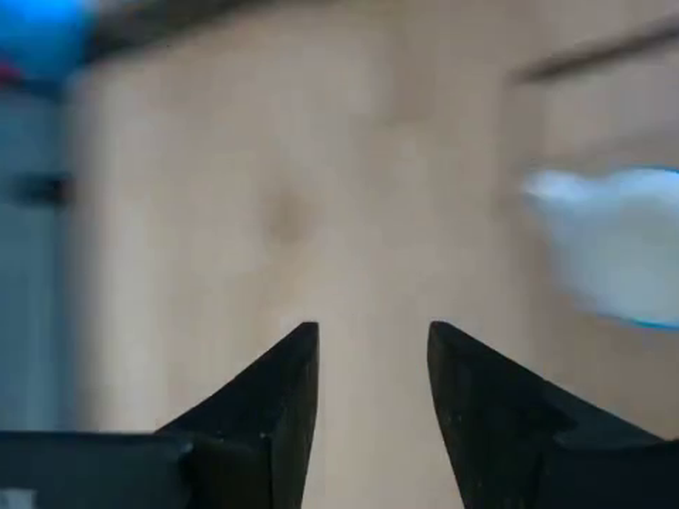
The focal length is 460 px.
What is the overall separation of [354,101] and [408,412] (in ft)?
1.008

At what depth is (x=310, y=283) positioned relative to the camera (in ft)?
1.456

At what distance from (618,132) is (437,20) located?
205 millimetres

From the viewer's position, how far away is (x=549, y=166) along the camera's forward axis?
366 mm

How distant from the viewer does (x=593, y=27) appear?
42.2cm

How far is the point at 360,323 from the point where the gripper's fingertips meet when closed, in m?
0.317

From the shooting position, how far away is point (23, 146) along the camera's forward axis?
57.7cm

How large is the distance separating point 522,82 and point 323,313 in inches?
11.19

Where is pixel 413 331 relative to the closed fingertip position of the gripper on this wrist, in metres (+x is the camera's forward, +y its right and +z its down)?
(0.299, 0.058, 0.048)

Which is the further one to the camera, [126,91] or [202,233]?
[126,91]

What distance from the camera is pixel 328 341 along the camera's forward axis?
1.402 feet

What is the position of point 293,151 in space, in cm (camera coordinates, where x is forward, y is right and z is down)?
(47.9, -4.8, -10.7)

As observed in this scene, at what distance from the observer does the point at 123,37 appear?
57.0cm

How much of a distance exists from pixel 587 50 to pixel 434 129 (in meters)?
0.151

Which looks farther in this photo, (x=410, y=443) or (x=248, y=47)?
(x=248, y=47)

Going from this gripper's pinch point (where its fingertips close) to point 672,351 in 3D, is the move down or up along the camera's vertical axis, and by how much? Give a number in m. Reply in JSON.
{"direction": "down", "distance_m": 0.046}

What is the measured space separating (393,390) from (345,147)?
24.0 centimetres

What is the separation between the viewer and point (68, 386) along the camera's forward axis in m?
0.492

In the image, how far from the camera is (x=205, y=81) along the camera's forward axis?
1.739ft

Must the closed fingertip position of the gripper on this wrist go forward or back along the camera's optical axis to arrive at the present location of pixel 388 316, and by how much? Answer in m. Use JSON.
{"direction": "forward", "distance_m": 0.308}

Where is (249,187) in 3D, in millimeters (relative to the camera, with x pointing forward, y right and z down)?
(484, -96, -71)

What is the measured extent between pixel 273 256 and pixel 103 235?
0.712 ft

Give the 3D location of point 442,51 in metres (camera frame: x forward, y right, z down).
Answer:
(0.458, 0.102, -0.202)

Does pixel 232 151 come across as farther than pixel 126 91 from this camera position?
No

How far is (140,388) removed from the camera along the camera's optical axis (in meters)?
0.469

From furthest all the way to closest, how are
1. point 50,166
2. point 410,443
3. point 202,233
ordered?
point 50,166 → point 202,233 → point 410,443

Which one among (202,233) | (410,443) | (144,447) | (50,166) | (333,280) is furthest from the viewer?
(50,166)
